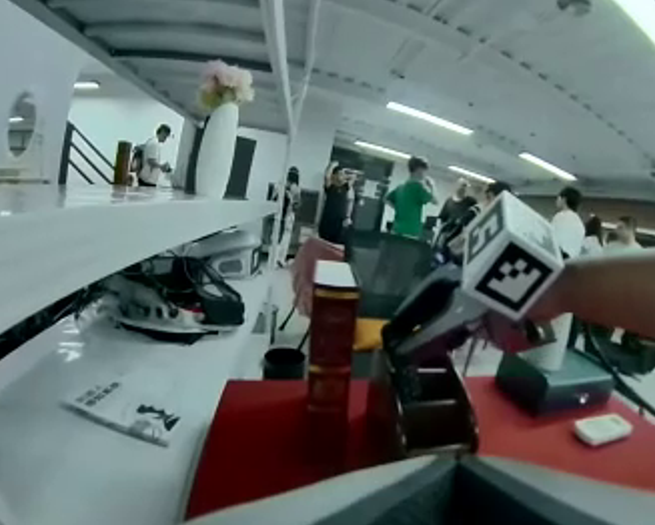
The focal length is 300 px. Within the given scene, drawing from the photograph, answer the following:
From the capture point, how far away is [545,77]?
7.650ft

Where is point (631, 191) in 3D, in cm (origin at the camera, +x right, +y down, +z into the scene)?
(452.2, -136.1, 310.8)

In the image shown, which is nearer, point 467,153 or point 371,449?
point 371,449

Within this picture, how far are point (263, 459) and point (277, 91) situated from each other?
109.0 centimetres

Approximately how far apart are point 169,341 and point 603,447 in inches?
40.26

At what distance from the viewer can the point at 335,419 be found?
30.9 centimetres

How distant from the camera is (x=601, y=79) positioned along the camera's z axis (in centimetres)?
185.9

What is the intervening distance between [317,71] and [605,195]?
4.829 metres

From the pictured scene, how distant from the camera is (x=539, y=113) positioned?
2986mm

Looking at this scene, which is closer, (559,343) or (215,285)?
(559,343)

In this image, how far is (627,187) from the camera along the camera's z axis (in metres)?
3.173

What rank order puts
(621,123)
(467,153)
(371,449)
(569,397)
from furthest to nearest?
(467,153) → (621,123) → (569,397) → (371,449)

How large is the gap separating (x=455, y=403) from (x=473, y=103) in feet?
14.020

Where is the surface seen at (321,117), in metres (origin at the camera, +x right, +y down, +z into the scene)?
(-0.201, -2.408, 5.080)

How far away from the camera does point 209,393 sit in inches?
24.45

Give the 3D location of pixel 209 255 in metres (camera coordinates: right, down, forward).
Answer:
(-0.595, -0.042, 1.603)

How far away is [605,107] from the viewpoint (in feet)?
7.208

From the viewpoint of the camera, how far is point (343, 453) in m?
0.332

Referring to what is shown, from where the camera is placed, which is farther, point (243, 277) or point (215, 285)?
point (243, 277)

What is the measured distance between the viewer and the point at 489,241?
0.215m

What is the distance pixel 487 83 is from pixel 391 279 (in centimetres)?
290.6

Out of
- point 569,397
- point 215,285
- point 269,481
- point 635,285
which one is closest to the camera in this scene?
point 635,285

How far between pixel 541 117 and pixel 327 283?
13.914 ft
